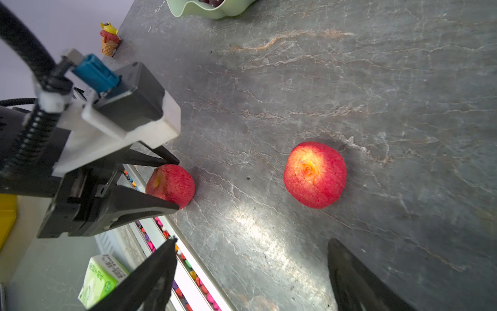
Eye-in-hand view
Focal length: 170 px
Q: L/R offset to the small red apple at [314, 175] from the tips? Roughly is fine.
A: Right 0.05 m.
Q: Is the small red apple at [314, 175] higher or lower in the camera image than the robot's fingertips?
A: Higher.
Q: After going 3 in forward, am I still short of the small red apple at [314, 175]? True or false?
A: False.
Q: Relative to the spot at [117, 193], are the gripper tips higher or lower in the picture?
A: Lower.
